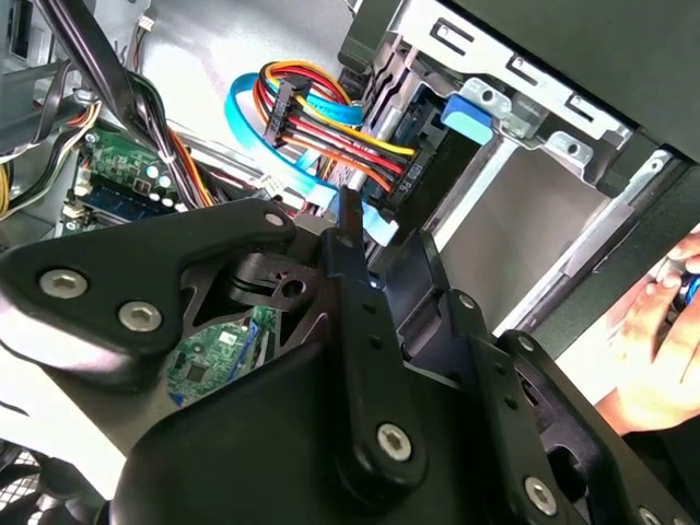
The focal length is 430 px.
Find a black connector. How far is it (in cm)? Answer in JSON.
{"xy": [295, 86], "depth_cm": 14.2}
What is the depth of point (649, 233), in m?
0.145
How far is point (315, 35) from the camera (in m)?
0.267
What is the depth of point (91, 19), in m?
0.155
